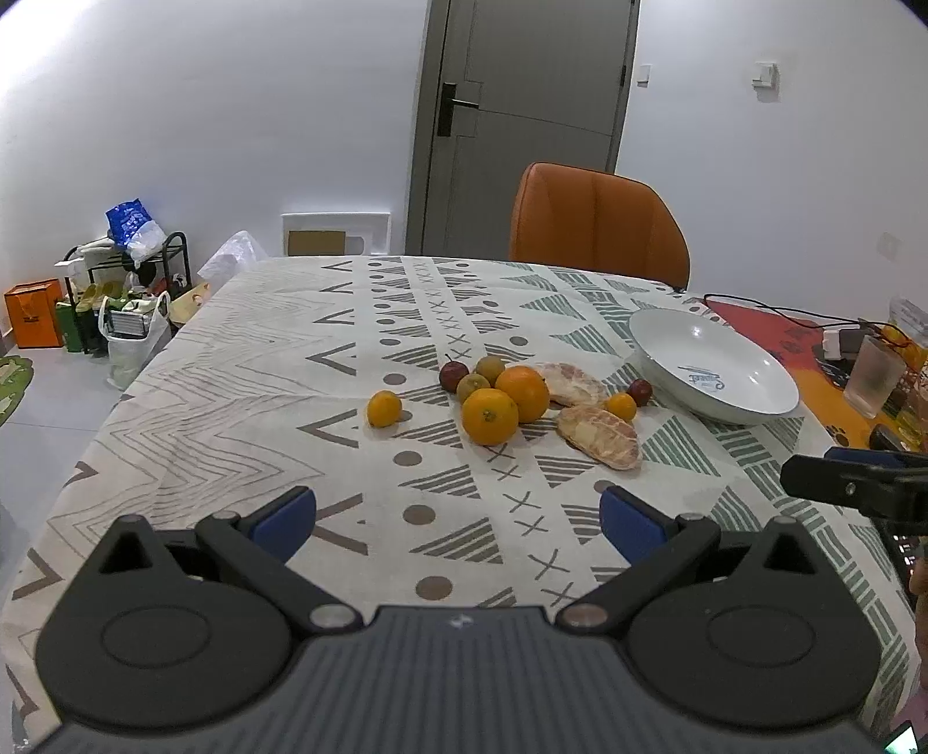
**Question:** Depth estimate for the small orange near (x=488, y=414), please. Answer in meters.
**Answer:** 0.29 meters

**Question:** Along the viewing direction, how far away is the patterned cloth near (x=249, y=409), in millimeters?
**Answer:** 298 millimeters

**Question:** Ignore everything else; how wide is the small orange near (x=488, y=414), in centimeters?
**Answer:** 4 centimeters

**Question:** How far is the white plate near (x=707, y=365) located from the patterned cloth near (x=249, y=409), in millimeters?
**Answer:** 470 millimeters

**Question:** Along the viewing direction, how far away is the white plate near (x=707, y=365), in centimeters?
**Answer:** 44 centimeters

